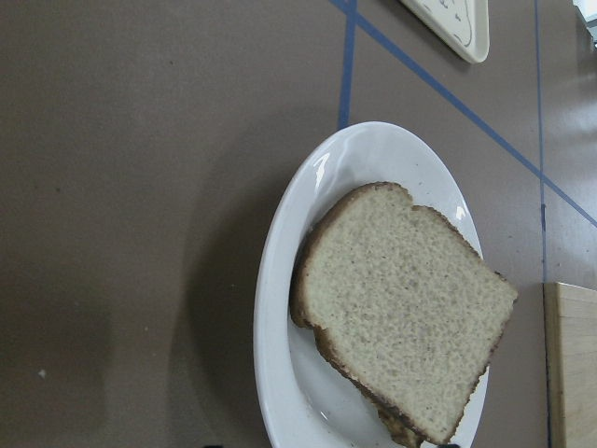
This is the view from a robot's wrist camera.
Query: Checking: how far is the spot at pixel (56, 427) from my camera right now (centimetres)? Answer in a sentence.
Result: The spot at pixel (56, 427) is at a depth of 16.0 centimetres.
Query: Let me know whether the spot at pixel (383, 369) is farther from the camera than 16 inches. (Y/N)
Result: N
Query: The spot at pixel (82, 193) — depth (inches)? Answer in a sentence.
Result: The distance from the camera to the spot at pixel (82, 193) is 6.8 inches.
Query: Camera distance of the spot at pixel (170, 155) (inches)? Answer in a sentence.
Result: The distance between the lens and the spot at pixel (170, 155) is 7.9 inches.
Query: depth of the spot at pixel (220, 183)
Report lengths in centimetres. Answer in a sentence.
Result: In camera coordinates, the spot at pixel (220, 183) has a depth of 22.0 centimetres.
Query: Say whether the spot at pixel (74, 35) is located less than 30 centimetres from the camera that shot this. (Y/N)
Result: Y
